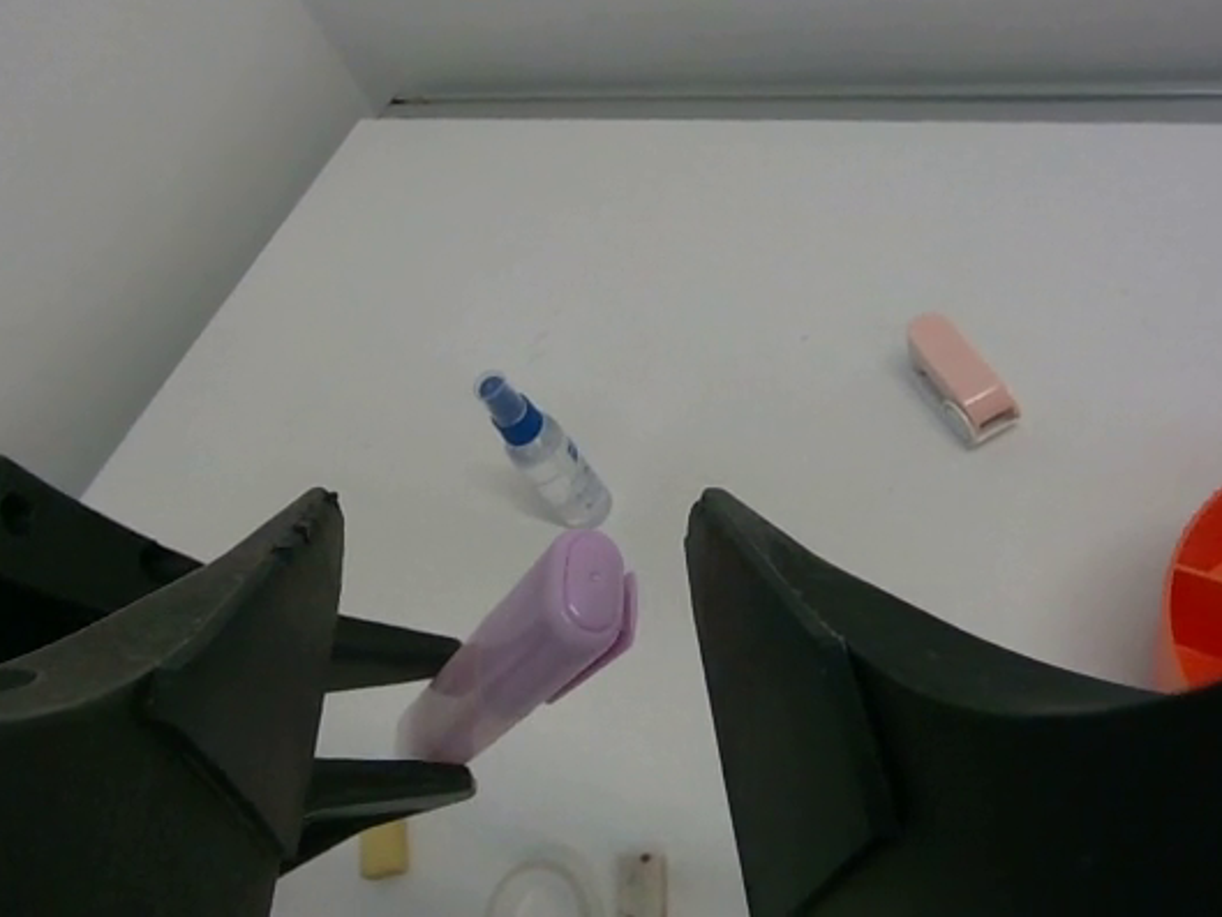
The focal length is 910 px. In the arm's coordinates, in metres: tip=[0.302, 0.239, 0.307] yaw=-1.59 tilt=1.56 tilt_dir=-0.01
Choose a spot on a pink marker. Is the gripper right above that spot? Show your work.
Pink marker: pixel (569, 615)
Spot straight below the gripper: (584, 591)
Offset right in the picture ≈ -0.003 m
Offset up in the picture ≈ -0.004 m
Picture right, in the arm's axes = (cos(yaw), sin(yaw)) = (cos(-1.59), sin(-1.59)) = (-0.019, -1.000)
Picture up, in the arm's axes = (-sin(yaw), cos(yaw)) = (1.000, -0.019)
Move = offset right × picture right + offset up × picture up = -0.003 × (-0.019, -1.000) + (-0.004) × (1.000, -0.019) = (-0.004, 0.003) m
Target = tip + move = (0.302, 0.239) + (-0.004, 0.003) = (0.298, 0.242) m
Length of the move = √((-0.004)² + 0.003²) = 0.005 m
Lined up (within 0.02 m)? 0.005 < 0.02, so yes
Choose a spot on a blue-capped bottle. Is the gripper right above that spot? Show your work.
Blue-capped bottle: pixel (539, 444)
Spot straight below the gripper: (584, 591)
Offset right in the picture ≈ -0.094 m
Offset up in the picture ≈ 0.195 m
Picture right, in the arm's axes = (cos(yaw), sin(yaw)) = (cos(-1.59), sin(-1.59)) = (-0.019, -1.000)
Picture up, in the arm's axes = (-sin(yaw), cos(yaw)) = (1.000, -0.019)
Move = offset right × picture right + offset up × picture up = -0.094 × (-0.019, -1.000) + 0.195 × (1.000, -0.019) = (0.197, 0.090) m
Target = tip + move = (0.302, 0.239) + (0.197, 0.090) = (0.499, 0.329) m
Length of the move = √(0.197² + 0.090²) = 0.217 m
Lined up (within 0.02 m)? 0.217 ≥ 0.02, so no
